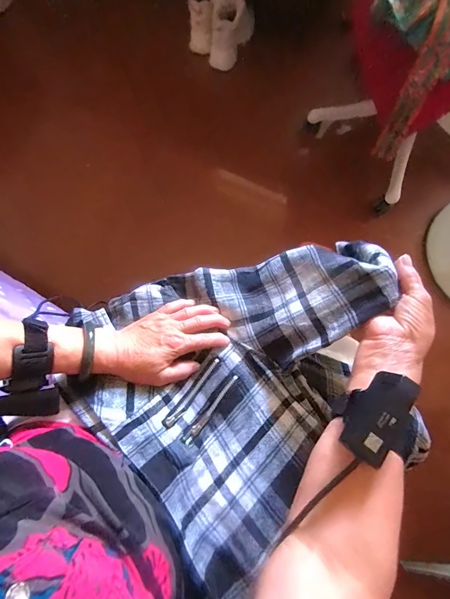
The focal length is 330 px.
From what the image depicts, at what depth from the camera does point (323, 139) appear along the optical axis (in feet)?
3.64

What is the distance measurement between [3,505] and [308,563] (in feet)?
0.69

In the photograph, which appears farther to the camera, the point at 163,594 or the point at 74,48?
the point at 74,48

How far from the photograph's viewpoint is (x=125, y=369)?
377 millimetres

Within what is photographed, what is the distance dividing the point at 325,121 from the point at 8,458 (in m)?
1.19

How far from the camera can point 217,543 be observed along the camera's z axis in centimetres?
33.1

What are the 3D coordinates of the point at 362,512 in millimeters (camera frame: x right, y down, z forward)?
(104, 161, 247)

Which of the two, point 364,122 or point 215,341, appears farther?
point 364,122

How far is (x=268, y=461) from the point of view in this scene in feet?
1.22

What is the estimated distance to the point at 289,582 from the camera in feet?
0.74

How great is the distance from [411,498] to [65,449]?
1.16 meters

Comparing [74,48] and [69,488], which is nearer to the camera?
[69,488]

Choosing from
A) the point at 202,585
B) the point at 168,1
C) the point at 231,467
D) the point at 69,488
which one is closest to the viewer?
the point at 69,488

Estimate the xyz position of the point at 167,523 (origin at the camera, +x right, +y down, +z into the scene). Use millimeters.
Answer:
(-55, 217, 315)

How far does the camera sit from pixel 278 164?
1267 millimetres

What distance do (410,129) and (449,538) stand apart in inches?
42.58

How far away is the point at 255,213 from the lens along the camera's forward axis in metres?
1.42

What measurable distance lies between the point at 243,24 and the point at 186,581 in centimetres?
144.0

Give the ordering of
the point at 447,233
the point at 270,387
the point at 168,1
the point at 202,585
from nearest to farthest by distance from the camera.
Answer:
the point at 202,585 < the point at 270,387 < the point at 447,233 < the point at 168,1

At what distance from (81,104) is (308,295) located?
48.27 inches

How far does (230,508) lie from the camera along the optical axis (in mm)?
349

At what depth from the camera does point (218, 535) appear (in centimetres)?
33.6

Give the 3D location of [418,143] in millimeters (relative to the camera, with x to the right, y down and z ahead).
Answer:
(612, -493, 1031)
